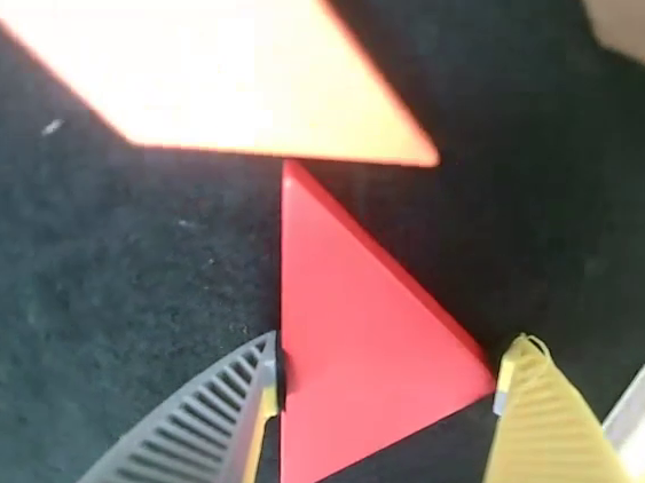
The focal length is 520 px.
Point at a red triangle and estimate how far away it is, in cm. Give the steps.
Location: (355, 347)
Endpoints: (281, 329), (460, 328)
Span in pixels = √((460 - 281)² + (329 - 328)²) = 179 px
Actual span ≈ 3.6 cm
Depth = focal length · actual span / span in pixels = 520 · 3.6 / 179 = 10.5 cm
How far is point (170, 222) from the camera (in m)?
0.095
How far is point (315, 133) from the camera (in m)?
0.078
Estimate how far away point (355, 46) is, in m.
0.075
